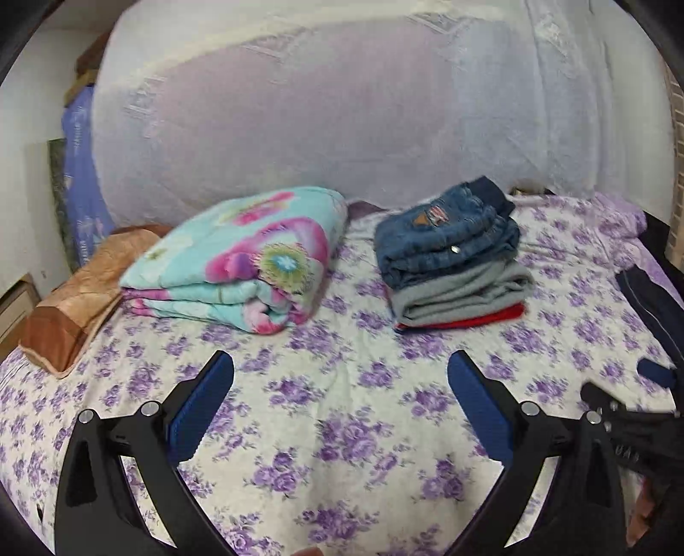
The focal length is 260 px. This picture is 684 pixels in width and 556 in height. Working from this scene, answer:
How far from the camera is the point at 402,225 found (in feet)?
1.264

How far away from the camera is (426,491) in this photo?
6.85 inches

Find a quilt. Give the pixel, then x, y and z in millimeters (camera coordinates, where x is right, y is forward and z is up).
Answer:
[240, 257], at (-148, 369, 36)

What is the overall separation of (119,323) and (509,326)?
721 mm

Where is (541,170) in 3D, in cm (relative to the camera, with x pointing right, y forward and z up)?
(54.2, 50.6, 29.8)

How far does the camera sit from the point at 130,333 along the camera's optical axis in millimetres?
376

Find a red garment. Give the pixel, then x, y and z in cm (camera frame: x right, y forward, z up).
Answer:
(492,317), at (23.2, 35.1, -5.5)

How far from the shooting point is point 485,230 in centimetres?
31.4

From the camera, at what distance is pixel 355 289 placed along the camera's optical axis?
0.473m

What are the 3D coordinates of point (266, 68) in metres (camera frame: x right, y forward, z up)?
(-0.189, 0.496, 0.552)

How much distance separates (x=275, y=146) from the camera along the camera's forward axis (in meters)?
0.624

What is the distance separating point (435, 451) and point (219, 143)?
814 millimetres

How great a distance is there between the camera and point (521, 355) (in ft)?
0.948

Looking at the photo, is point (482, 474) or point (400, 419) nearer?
point (482, 474)

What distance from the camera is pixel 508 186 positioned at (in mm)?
558

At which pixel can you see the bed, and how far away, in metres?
(342,428), 0.247 metres

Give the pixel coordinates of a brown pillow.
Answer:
(73, 300)

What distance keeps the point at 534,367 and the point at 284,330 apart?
0.360 m

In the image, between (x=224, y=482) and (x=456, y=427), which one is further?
(x=456, y=427)

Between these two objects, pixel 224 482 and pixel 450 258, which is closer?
pixel 224 482

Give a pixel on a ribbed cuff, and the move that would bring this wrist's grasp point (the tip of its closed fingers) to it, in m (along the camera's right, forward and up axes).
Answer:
(487, 190), offset (0.219, 0.198, 0.168)

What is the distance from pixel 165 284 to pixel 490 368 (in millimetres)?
531
